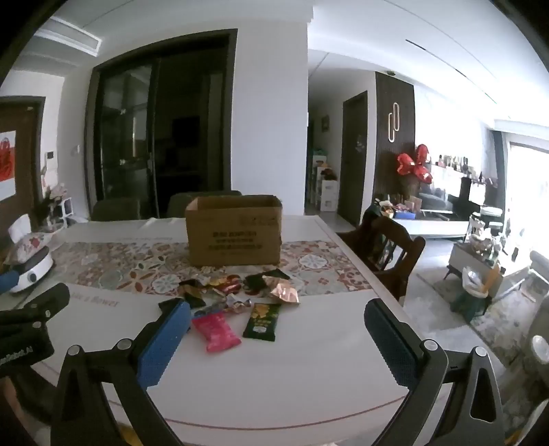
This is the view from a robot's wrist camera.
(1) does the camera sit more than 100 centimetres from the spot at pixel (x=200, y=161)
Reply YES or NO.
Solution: YES
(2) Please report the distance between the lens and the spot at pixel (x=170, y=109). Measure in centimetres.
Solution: 144.2 centimetres
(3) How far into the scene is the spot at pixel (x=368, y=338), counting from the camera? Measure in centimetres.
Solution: 30.2 centimetres
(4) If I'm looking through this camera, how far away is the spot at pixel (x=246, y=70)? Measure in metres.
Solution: 1.271 metres
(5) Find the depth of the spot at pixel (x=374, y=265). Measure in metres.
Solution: 0.746 metres
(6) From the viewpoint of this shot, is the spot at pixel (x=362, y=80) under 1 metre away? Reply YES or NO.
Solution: NO
